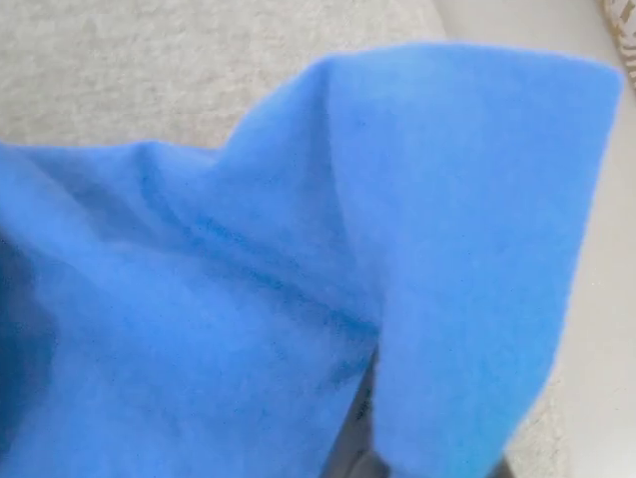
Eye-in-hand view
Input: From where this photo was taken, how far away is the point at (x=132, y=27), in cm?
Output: 17.1
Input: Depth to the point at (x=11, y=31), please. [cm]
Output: 16.5
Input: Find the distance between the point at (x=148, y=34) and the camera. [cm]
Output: 17.2
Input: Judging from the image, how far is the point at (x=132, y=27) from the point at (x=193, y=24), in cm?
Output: 1.8
